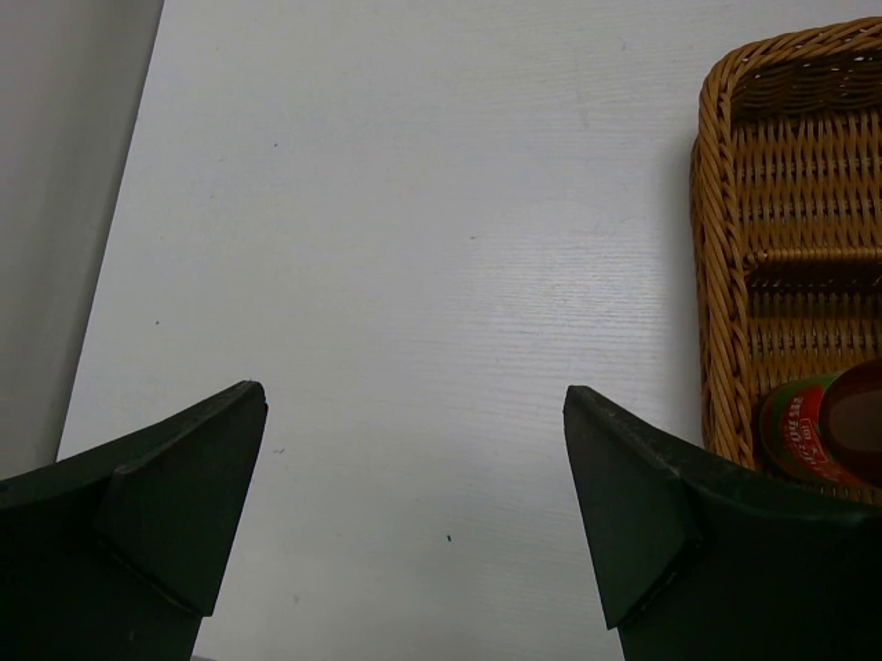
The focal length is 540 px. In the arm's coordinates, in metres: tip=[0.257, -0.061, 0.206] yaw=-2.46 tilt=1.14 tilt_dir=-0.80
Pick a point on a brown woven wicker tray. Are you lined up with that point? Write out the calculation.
Brown woven wicker tray: at (788, 145)
Spot straight below the gripper: (481, 438)
Offset right in the picture ≈ 0.191 m
Offset up in the picture ≈ 0.172 m
Picture right, in the arm's axes = (cos(yaw), sin(yaw)) = (cos(-2.46), sin(-2.46)) = (-0.777, -0.630)
Picture up, in the arm's axes = (-sin(yaw), cos(yaw)) = (0.630, -0.777)
Move = offset right × picture right + offset up × picture up = 0.191 × (-0.777, -0.630) + 0.172 × (0.630, -0.777) = (-0.040, -0.254) m
New position = tip + move = (0.257, -0.061) + (-0.040, -0.254) = (0.217, -0.315) m
Distance to move = √((-0.040)² + (-0.254)²) = 0.257 m
Lined up (within 0.02 m)? 0.257 ≥ 0.02, so no
